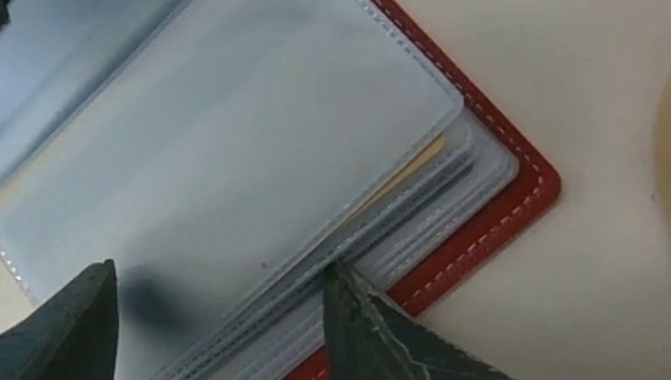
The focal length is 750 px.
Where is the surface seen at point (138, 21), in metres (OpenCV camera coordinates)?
(-0.041, -0.035, 0.153)

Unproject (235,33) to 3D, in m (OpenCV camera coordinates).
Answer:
(-0.020, -0.032, 0.150)

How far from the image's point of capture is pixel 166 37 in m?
0.15

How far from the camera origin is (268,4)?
5.89 inches

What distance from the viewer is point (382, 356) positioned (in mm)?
97

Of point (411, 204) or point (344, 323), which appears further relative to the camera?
point (411, 204)

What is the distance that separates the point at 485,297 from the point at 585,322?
0.02m

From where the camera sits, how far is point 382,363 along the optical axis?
0.10 meters

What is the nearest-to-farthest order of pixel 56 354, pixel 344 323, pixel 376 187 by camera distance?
pixel 56 354 < pixel 344 323 < pixel 376 187

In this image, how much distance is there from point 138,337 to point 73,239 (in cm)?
2.6

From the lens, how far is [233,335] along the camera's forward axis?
15.5 cm

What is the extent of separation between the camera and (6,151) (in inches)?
6.23

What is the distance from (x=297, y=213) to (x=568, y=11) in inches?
2.72

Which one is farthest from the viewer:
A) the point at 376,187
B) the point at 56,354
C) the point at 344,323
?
the point at 376,187

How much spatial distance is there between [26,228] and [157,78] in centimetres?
4.5

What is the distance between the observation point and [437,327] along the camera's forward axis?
0.17 m

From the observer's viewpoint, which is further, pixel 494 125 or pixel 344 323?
pixel 494 125

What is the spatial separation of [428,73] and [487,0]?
26 mm

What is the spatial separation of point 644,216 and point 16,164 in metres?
0.13

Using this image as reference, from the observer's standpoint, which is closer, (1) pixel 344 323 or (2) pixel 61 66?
(1) pixel 344 323

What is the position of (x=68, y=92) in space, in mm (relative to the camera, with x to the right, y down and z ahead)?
(-58, -21, 156)

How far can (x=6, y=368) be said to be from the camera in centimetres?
8.6

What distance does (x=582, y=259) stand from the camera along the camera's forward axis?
16.3 centimetres
